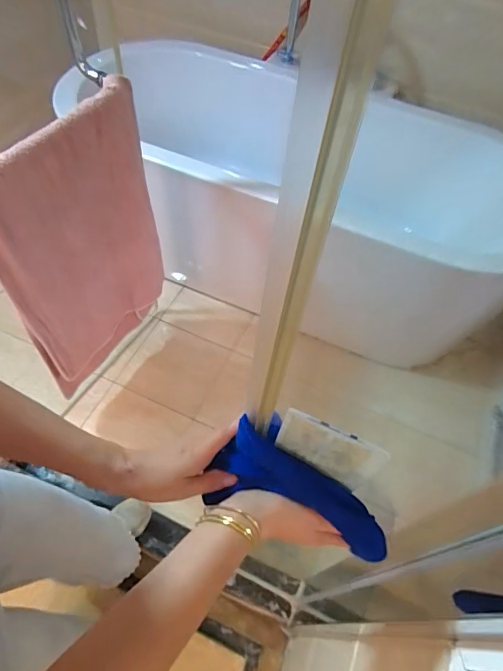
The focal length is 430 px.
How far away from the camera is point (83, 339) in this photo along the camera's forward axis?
1.128 metres

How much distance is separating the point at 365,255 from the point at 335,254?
0.300 ft

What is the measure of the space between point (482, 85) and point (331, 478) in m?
1.915

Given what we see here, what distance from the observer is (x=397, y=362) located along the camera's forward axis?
1592mm

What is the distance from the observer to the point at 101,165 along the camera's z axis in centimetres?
92.9

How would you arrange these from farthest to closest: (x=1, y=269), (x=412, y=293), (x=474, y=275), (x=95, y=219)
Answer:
1. (x=412, y=293)
2. (x=474, y=275)
3. (x=95, y=219)
4. (x=1, y=269)

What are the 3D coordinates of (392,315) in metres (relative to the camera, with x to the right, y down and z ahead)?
(0.480, -0.069, 1.468)

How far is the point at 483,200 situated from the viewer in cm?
135.8

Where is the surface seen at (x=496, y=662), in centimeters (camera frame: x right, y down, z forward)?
(18.6, 24.8, 32.8)

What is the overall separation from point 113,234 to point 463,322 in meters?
1.092

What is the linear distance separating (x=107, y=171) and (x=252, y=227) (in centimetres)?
56.6

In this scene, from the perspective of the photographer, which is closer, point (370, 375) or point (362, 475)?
point (362, 475)

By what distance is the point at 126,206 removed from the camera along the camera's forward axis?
3.582ft

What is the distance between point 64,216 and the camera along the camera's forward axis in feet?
2.984

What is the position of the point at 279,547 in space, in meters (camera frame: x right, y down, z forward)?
(0.077, 0.591, 1.207)

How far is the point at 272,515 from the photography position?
1.227 ft

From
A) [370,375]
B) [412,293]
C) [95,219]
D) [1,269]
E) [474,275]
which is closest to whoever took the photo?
[1,269]

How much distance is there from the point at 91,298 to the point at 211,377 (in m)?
0.559

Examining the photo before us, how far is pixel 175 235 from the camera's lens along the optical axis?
5.091 ft

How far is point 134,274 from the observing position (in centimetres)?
124.3

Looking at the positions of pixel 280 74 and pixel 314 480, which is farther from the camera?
pixel 280 74

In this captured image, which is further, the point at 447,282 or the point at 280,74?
the point at 280,74

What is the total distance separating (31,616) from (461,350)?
1.534 m
